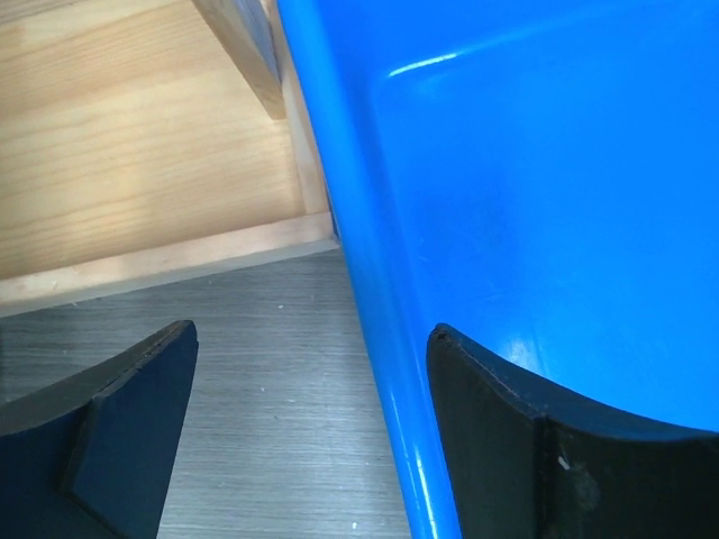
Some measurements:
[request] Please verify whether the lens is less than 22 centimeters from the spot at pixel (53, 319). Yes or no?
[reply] No
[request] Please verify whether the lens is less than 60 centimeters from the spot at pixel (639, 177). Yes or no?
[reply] Yes
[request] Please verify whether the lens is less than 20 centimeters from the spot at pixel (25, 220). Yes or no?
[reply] No
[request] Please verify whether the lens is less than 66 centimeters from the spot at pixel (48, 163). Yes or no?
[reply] Yes
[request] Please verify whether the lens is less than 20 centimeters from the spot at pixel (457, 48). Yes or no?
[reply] No
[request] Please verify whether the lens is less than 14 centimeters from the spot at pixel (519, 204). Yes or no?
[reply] No
